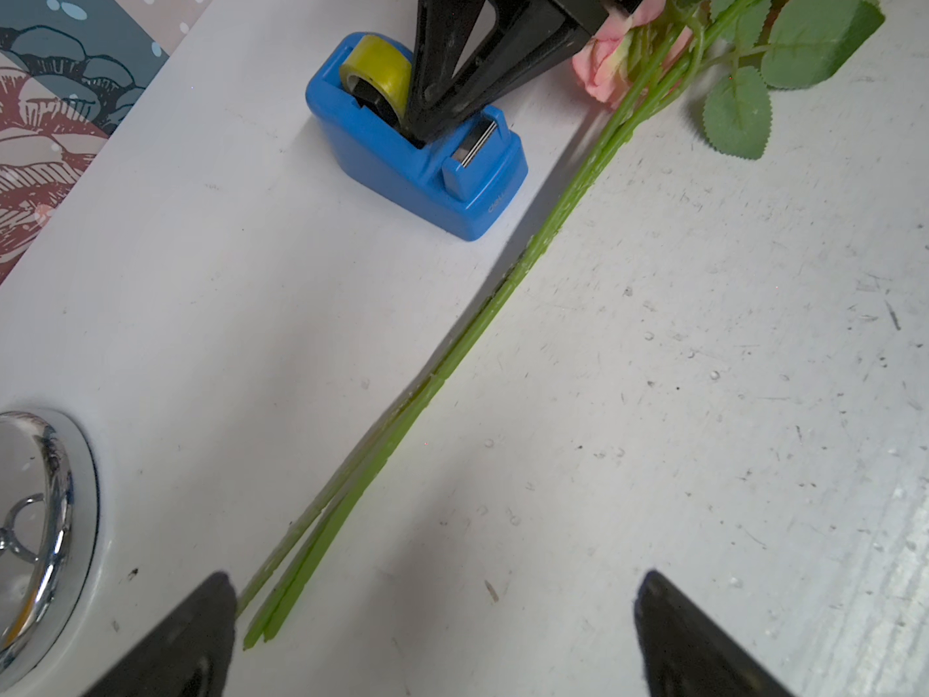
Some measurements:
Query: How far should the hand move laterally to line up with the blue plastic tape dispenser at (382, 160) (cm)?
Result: About 2.4 centimetres left.
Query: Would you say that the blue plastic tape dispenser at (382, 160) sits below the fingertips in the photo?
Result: No.
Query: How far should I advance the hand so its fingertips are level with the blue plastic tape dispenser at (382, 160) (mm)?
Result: 178 millimetres in the pointing direction.
